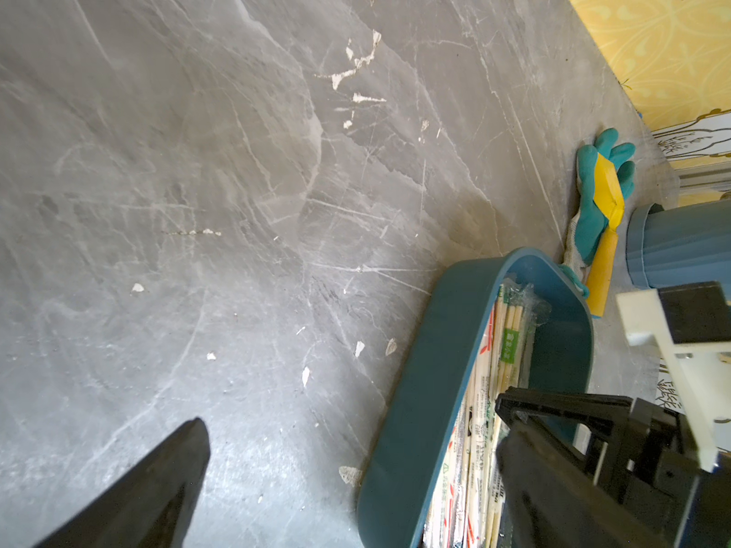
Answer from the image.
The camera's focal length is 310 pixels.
(1) Give the lateral move that would center the gripper on the teal glove. (Unit: centimetres)
Solution: 29.6 cm to the right
